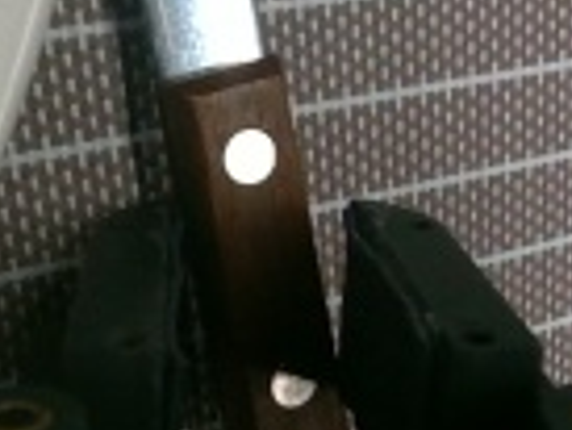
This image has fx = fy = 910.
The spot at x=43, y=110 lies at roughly 0.097 metres from the camera.
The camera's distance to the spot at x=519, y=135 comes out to 0.129 metres.
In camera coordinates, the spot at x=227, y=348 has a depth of 0.089 metres.
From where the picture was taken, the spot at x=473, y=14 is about 0.121 metres away.
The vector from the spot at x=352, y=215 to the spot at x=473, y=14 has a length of 0.036 metres.
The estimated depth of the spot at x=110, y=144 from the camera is 0.100 metres.
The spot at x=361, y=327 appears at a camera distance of 0.090 metres.
